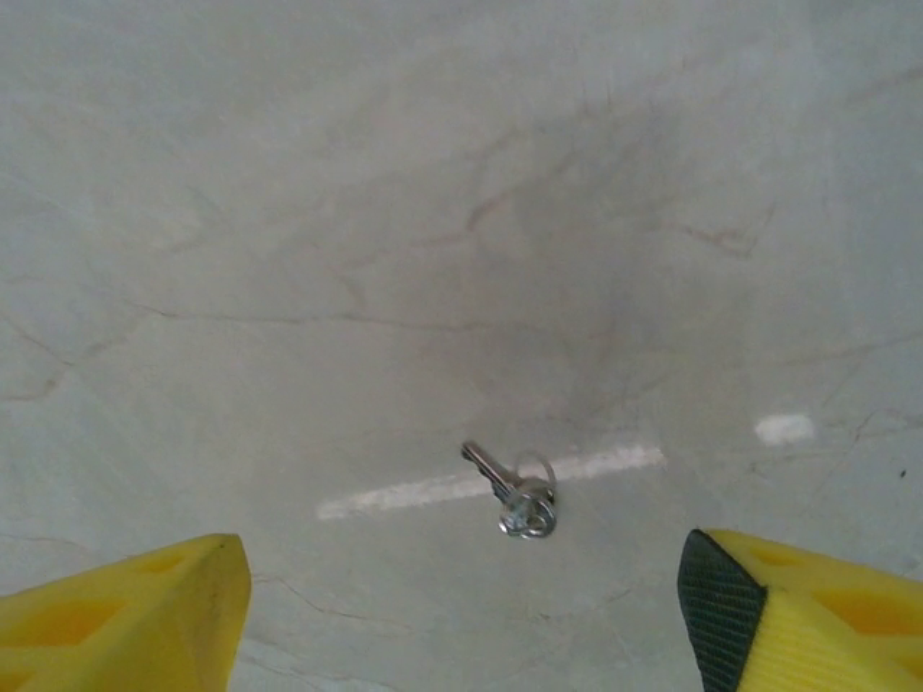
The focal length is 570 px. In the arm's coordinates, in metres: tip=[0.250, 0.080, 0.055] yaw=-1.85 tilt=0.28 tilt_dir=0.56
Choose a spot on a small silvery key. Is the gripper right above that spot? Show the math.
Small silvery key: at (508, 489)
Spot straight below the gripper: (504, 440)
Error right in the picture: about 0.001 m
Error up in the picture: about -0.013 m
Picture right, in the arm's axes = (cos(yaw), sin(yaw)) = (cos(-1.85), sin(-1.85)) = (-0.276, -0.961)
Picture up, in the arm's axes = (-sin(yaw), cos(yaw)) = (0.961, -0.276)
Move = error right * picture right + error up * picture up = 0.001 * (-0.276, -0.961) + (-0.013) * (0.961, -0.276) = (-0.013, 0.003) m
Target = tip + move = (0.250, 0.080) + (-0.013, 0.003) = (0.237, 0.083) m
Length of the move = sqrt((-0.013)^2 + 0.003^2) = 0.013 m
Lined up (within 0.02 m)? 0.013 < 0.02, so yes
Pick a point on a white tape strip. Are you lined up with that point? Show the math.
White tape strip: at (388, 498)
Spot straight below the gripper: (504, 440)
Error right in the picture: about -0.031 m
Error up in the picture: about -0.019 m
Picture right, in the arm's axes = (cos(yaw), sin(yaw)) = (cos(-1.85), sin(-1.85)) = (-0.276, -0.961)
Picture up, in the arm's axes = (-sin(yaw), cos(yaw)) = (0.961, -0.276)
Move = error right * picture right + error up * picture up = -0.031 * (-0.276, -0.961) + (-0.019) * (0.961, -0.276) = (-0.010, 0.035) m
Target = tip + move = (0.250, 0.080) + (-0.010, 0.035) = (0.240, 0.115) m
Length of the move = sqrt((-0.010)^2 + 0.035^2) = 0.036 m
Lined up (within 0.02 m)? 0.036 >= 0.02, so no
